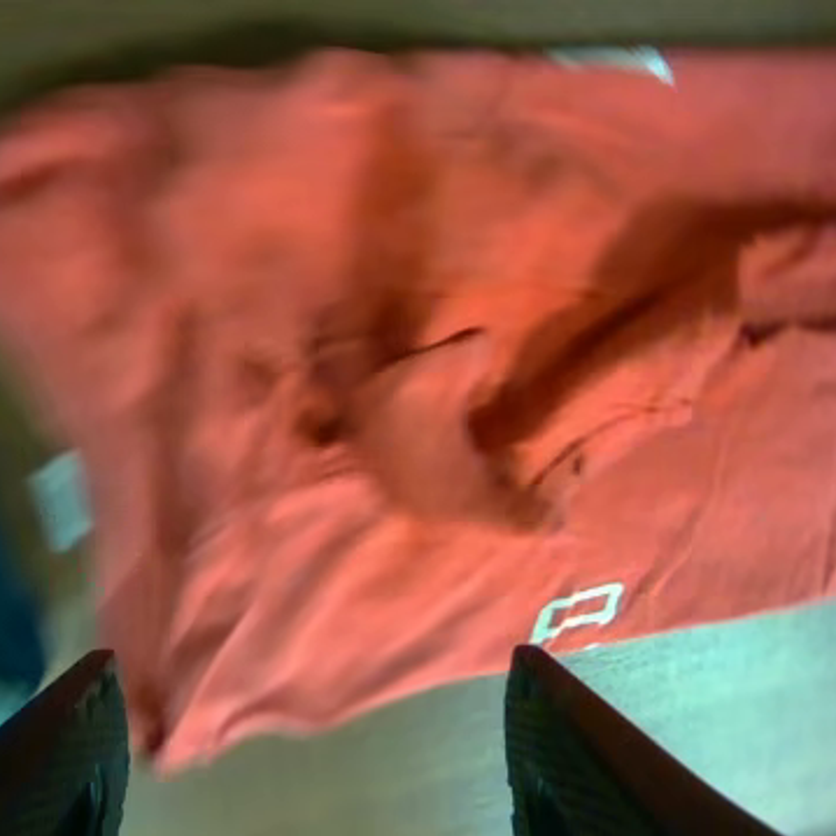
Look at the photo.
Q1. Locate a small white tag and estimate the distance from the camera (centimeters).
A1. <59, 497>, 26.8 cm

